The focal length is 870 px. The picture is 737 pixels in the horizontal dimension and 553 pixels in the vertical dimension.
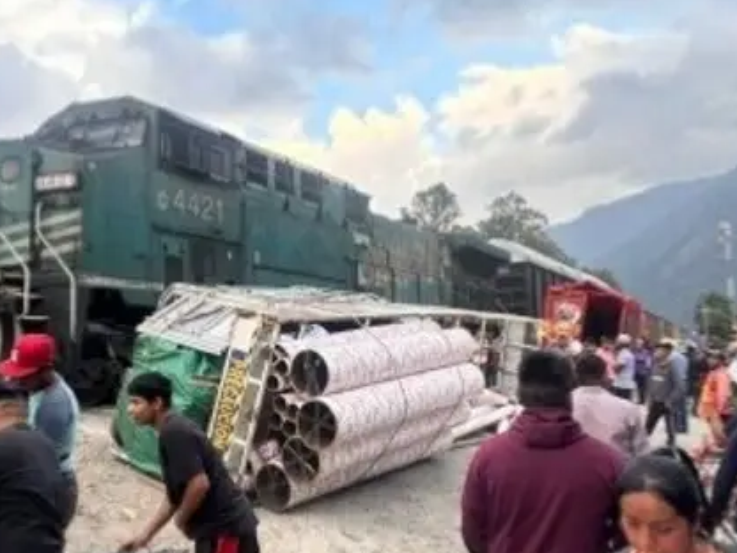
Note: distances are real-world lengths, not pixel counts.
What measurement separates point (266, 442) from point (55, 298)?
3499 mm

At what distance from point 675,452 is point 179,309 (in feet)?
19.4

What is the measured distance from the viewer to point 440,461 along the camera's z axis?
8799 millimetres

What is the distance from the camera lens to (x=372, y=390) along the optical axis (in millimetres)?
7012

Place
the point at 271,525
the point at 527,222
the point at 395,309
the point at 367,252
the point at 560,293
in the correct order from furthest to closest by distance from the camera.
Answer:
the point at 527,222 > the point at 560,293 > the point at 367,252 > the point at 395,309 > the point at 271,525

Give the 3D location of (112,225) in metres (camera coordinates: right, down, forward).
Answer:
(-2.92, -0.56, 9.78)

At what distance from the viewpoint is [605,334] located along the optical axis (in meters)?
21.1

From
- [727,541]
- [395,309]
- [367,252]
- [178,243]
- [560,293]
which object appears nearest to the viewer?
[727,541]

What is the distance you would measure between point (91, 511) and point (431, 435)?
319 cm

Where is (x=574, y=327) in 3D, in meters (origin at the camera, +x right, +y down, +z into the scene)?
(4.24, 1.11, 18.51)

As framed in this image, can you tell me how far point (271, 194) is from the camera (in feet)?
41.9

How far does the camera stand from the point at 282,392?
6698mm

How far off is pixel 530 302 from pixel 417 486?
1379 centimetres

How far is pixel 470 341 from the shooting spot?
9059 millimetres

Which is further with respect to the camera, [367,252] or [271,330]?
[367,252]

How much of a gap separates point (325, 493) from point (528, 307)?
14.9m

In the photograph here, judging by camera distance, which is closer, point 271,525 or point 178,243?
point 271,525

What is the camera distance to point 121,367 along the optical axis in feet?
31.3

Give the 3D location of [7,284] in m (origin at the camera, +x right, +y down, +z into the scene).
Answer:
(-3.95, 0.09, 9.25)

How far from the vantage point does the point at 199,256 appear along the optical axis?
436 inches

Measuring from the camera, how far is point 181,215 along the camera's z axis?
10807mm

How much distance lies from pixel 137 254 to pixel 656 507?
8723 millimetres

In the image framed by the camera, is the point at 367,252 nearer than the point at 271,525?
No
